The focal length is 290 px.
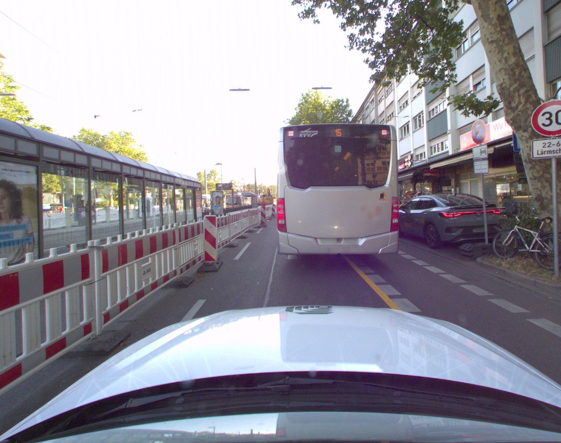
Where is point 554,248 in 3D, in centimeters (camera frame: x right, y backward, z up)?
(493, -479, -49)

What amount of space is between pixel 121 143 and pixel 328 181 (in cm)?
7011

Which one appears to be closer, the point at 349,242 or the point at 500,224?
the point at 349,242

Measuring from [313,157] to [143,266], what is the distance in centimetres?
347

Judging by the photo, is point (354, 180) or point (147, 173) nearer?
point (354, 180)

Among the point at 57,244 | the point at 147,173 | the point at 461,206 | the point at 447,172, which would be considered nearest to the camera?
the point at 57,244

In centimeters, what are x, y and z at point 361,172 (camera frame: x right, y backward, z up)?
(168, -569, 99)

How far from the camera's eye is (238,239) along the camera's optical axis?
11440mm

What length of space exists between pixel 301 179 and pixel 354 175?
1.09 meters

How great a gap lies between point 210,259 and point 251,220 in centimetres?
803

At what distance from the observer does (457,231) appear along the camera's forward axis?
7355 mm

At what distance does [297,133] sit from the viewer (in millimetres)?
5769

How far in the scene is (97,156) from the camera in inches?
289

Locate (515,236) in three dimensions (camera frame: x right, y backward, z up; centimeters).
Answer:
(494, -565, -32)

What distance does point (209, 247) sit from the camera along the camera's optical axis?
678 cm

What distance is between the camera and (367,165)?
18.5 ft

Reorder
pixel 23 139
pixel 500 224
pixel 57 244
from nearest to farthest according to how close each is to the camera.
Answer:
pixel 57 244 < pixel 23 139 < pixel 500 224

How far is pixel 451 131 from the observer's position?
17.2 m

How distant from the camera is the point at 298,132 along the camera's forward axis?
5680 millimetres

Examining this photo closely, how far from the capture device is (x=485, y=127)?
6.00 meters

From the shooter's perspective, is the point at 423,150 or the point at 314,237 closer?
the point at 314,237

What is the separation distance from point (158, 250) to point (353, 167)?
3.84 meters

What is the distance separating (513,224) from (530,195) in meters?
0.89
